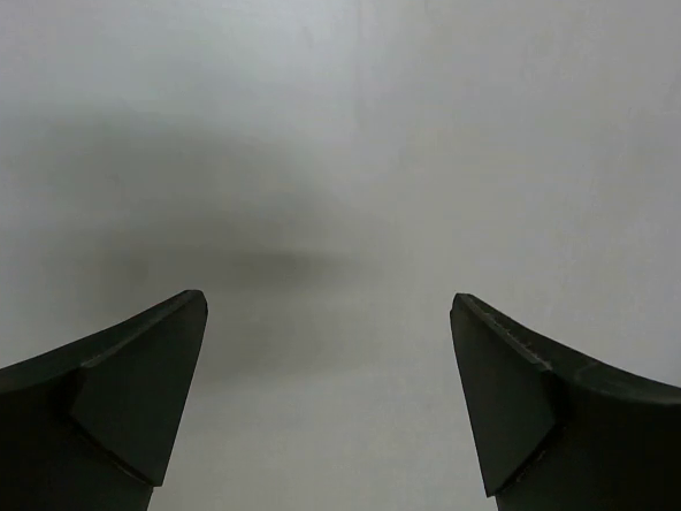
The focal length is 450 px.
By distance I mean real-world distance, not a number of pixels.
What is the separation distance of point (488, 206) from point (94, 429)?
0.227m

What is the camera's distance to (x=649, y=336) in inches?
13.59

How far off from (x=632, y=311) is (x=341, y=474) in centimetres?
24.0

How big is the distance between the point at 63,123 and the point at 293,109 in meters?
0.097

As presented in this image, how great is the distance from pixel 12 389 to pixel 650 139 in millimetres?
333

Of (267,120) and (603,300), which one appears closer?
(267,120)

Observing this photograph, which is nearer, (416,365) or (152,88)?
(152,88)

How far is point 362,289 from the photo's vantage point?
0.255 metres

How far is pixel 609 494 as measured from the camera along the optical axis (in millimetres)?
65

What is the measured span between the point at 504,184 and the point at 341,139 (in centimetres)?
10.2

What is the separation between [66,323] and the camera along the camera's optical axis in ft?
0.706

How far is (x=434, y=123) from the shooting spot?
23.2 cm

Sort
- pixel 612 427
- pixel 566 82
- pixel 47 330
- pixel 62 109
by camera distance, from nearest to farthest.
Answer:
pixel 612 427 → pixel 62 109 → pixel 47 330 → pixel 566 82

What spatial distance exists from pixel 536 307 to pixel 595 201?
77 millimetres

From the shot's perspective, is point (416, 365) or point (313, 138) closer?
point (313, 138)

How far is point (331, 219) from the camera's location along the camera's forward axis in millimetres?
235

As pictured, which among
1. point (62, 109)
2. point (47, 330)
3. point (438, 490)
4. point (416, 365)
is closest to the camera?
point (62, 109)

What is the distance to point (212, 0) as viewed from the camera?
0.607ft

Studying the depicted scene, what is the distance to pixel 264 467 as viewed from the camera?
0.282 m

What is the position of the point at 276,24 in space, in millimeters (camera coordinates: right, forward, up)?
(-28, 195, 101)

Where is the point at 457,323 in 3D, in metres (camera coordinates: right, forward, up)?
(0.037, 0.145, -0.022)

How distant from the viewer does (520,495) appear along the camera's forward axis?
0.304 ft

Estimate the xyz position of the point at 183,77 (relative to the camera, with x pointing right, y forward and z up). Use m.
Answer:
(-0.067, 0.192, 0.076)
